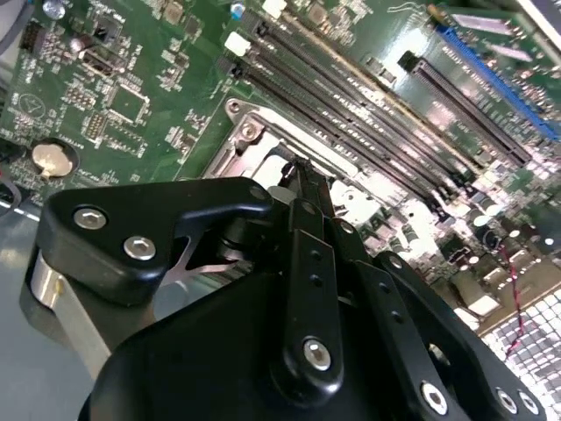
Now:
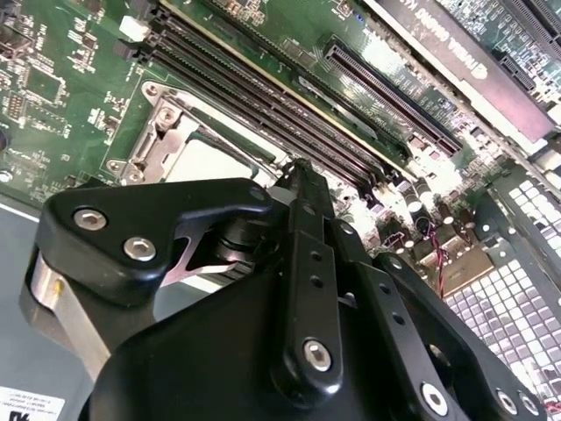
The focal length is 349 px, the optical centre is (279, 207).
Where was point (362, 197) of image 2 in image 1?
[434, 212]
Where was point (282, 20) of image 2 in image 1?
[369, 39]
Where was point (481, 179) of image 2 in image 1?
[544, 192]
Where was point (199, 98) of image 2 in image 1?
[280, 115]
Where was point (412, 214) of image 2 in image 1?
[478, 228]
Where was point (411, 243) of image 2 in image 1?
[476, 259]
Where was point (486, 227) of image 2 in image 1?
[549, 241]
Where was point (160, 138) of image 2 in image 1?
[239, 154]
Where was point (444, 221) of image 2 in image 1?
[510, 235]
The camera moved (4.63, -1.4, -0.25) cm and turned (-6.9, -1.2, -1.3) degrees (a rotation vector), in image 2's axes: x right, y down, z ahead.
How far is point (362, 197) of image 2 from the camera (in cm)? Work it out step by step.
Match in image 1: (434, 212)
Lens distortion: small
With the camera's turn undone = (434, 212) rotated by (6.9, 1.2, 1.3) degrees = (444, 173)
Disparity in x = 444 - 362 = 82 px
Pixels from centre = 444 - 279 = 165 px
Depth = (focal length × move right - pixels from centre × move ahead) / disparity = (349 × 4.63 - 165 × (-0.25)) / 82 = (1615.87 - (-41.25)) / 82 = 1657.12 / 82 = 20.2 cm
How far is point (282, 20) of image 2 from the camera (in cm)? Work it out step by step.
Match in image 1: (369, 39)
Lens distortion: small
With the camera's turn undone = (369, 39) rotated by (6.9, 1.2, 1.3) degrees = (388, -15)
Disparity in x = 388 - 282 = 106 px
Pixels from centre = 388 - 279 = 109 px
Depth = (focal length × move right - pixels from centre × move ahead) / disparity = (349 × 4.63 - 109 × (-0.25)) / 106 = (1615.87 - (-27.25)) / 106 = 1643.12 / 106 = 15.5 cm
